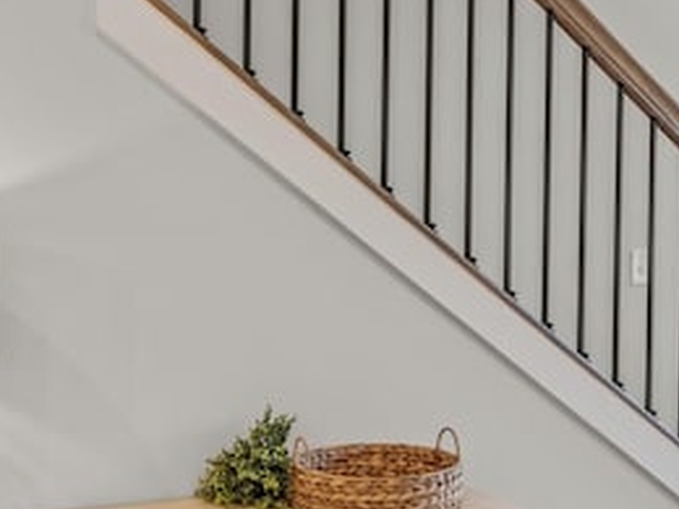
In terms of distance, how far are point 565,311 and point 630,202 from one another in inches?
19.5

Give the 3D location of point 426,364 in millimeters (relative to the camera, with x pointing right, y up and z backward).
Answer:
(185, -229, -2262)

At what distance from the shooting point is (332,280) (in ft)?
7.14

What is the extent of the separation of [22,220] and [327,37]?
4.88 ft

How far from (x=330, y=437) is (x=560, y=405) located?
0.54 meters

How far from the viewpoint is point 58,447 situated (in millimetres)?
1971

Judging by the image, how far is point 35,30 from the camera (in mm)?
1961

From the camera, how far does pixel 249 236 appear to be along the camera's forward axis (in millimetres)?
2109

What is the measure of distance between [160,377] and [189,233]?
272 mm

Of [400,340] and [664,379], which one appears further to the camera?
[664,379]

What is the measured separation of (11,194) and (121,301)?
10.5 inches

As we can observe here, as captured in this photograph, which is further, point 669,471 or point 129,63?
point 669,471

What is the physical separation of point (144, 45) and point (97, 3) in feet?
0.35

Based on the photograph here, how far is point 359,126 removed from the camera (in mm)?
3275

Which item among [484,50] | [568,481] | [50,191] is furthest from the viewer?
[484,50]

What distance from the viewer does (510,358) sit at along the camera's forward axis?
7.62 feet

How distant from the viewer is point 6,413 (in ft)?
6.37

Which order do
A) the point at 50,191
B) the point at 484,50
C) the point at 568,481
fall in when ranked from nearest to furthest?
the point at 50,191 < the point at 568,481 < the point at 484,50

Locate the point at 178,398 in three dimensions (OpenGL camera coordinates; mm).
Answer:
(-297, -269, -2061)

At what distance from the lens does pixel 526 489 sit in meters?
2.35

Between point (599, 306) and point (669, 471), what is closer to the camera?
point (669, 471)

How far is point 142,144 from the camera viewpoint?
2024 millimetres

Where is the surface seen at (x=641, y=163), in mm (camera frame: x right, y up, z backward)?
(1070, 324, -3774)
